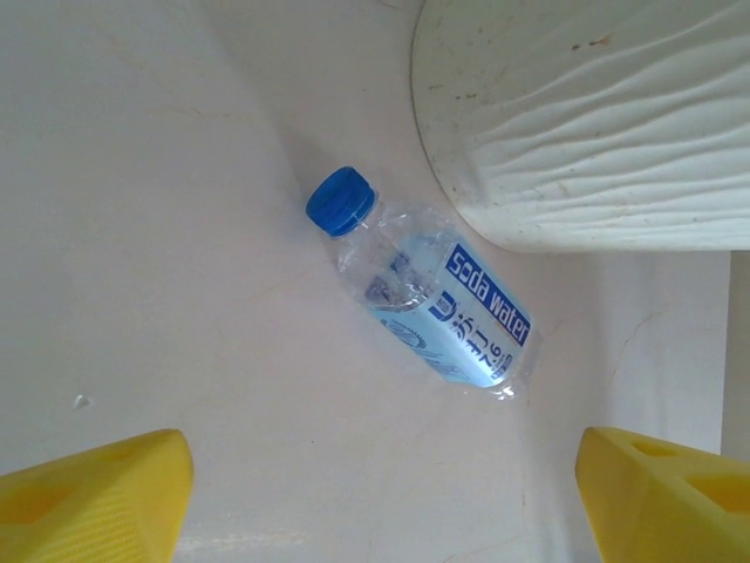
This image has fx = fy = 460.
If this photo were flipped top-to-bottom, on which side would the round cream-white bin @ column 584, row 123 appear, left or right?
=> Right
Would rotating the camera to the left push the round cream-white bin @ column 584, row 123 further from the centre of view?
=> Yes
